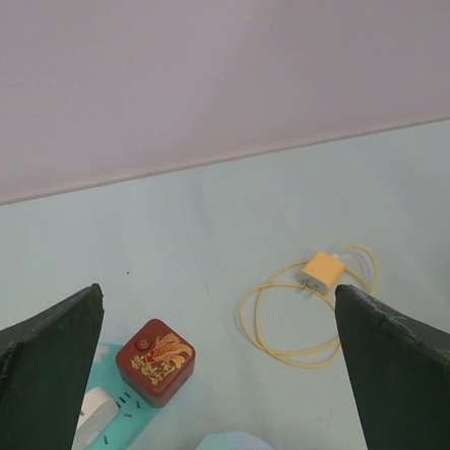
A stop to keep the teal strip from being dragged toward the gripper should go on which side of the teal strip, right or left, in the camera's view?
right
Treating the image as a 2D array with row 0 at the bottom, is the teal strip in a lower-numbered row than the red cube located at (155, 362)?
yes
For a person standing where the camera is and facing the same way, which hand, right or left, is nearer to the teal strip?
left
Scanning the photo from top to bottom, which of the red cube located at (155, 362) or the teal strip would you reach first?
the red cube
